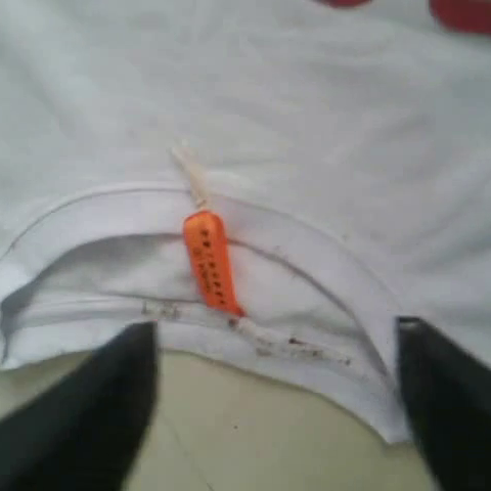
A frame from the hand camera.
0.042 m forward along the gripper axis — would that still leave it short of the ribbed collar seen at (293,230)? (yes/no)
Yes
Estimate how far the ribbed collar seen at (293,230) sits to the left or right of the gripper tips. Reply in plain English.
For the fingers to line up with the ribbed collar seen at (293,230), the hand should shift 0.008 m to the right.
